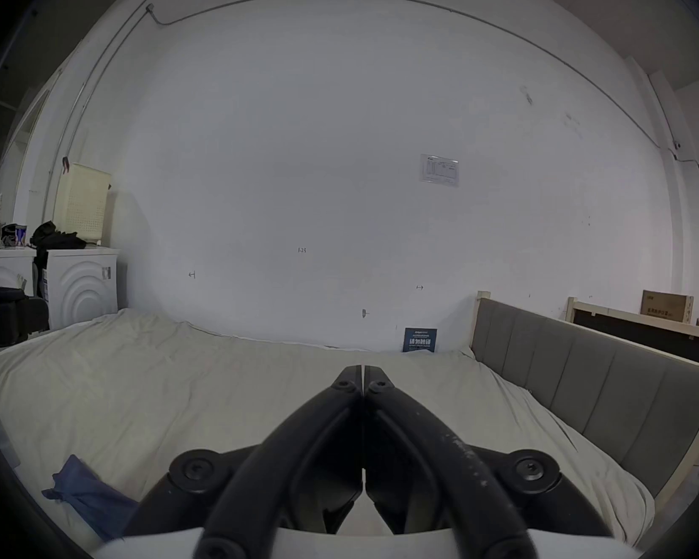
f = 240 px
What's the depth of the spot at (245,363) in this frame in inches?
Answer: About 33.8 inches from the camera.
please estimate depth for the spot at (297,147)
Answer in inches.
Answer: Maybe 44.7 inches.
How much distance separates the camera from the spot at (211,85) in inches?
Answer: 42.4 inches, roughly.
So how far away from us is the spot at (489,149) in this picture in inches?
Answer: 44.4 inches from the camera.
How far is the spot at (297,147) away from the spot at (544,194) in inches?
Answer: Around 61.1 inches.
Give me the depth of the spot at (316,92). Answer in inches.
Answer: 43.3 inches or so.
What's the camera's distance to the spot at (544,194) in inches?
Answer: 45.1 inches, roughly.
Determine the distance from the spot at (245,363) to the spot at (489,149). Answer in inches.
Answer: My estimate is 66.2 inches.
